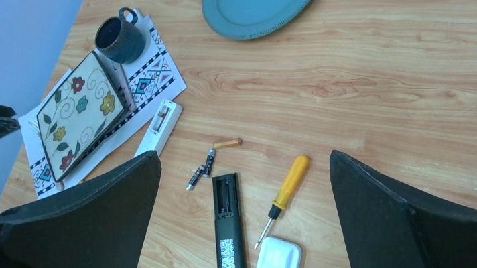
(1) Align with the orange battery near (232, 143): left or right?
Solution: left
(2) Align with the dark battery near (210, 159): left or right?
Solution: left
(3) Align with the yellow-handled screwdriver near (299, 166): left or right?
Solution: right
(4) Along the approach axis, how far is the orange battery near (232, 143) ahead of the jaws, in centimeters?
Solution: 16.9 centimeters
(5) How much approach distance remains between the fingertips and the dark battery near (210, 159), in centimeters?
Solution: 15.5 centimeters
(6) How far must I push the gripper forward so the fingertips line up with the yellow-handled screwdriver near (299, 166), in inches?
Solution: 4.4 inches
